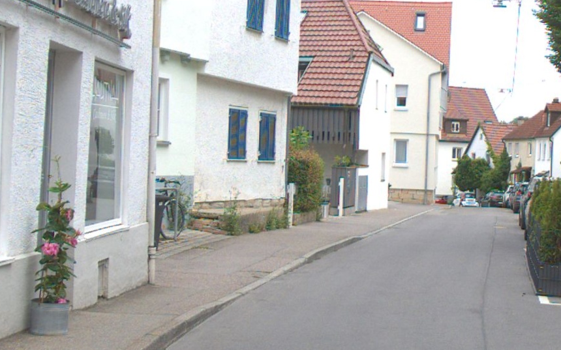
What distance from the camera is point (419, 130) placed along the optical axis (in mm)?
58415

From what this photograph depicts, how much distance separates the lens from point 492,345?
9.37m

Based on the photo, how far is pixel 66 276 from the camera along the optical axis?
8731mm

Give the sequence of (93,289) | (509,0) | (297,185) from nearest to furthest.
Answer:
(93,289), (297,185), (509,0)

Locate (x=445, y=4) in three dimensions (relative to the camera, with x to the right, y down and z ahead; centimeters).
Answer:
(1033, -1027, 6555)

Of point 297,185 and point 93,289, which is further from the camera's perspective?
point 297,185

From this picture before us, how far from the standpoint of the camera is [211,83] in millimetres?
22431

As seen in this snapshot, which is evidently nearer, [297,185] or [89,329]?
[89,329]

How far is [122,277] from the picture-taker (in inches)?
456

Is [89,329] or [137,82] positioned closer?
[89,329]

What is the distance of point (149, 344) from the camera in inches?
334

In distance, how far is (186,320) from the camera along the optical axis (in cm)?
1002

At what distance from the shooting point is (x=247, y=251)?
18.2m

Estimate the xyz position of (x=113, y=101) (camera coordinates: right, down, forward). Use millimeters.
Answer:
(-1841, -782, 11900)

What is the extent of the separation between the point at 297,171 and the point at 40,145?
66.4 feet

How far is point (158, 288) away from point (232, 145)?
10.8 meters

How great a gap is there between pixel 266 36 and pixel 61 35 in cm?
1522

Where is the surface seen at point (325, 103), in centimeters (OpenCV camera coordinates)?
(169, -253, 3909)

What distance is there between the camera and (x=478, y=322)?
423 inches

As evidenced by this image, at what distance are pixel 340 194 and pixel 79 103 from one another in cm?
2714

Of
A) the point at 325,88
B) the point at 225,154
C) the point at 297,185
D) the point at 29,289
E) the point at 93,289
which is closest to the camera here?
the point at 29,289

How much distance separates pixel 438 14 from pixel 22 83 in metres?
58.9

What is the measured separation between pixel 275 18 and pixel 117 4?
1446cm
